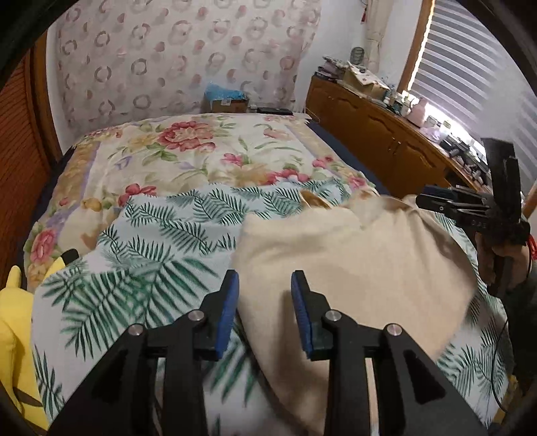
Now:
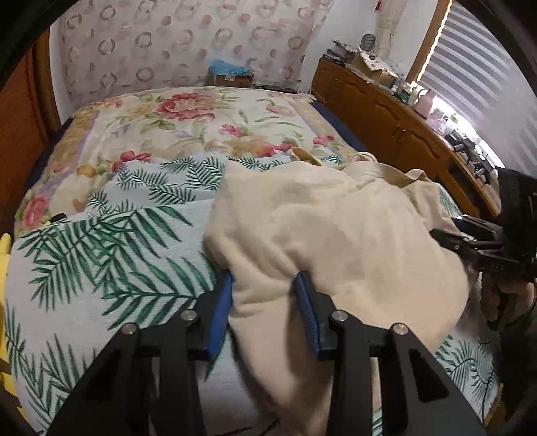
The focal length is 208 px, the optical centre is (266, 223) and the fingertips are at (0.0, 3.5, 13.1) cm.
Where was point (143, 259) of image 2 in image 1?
[177, 309]
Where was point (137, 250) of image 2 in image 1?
[170, 302]
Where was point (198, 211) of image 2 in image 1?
[222, 262]
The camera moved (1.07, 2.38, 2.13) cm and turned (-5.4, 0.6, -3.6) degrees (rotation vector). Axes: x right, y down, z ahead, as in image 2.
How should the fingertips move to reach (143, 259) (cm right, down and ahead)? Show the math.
Same point in image 1: (177, 309)
Lens distortion: too large to triangulate
Depth ≈ 12.2 cm
Right of the camera ≈ -8.4 cm
Down from the camera ≈ 2.4 cm
Offset = (right, down, depth) − fingertips = (-8.4, 2.4, 12.2) − (0.0, 3.5, 13.1) = (-8.4, -1.1, -0.9) cm
Between the fingers? no
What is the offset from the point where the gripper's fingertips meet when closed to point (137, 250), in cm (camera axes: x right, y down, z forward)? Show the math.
Same point in image 1: (170, 302)
Lens distortion: too large to triangulate
Depth ≈ 12.3 cm
Right of the camera ≈ -8.9 cm
Down from the camera ≈ 1.9 cm
Offset = (right, down, depth) − fingertips = (-8.9, 1.9, 12.3) − (0.0, 3.5, 13.1) = (-8.9, -1.6, -0.8) cm
Between the fingers? no
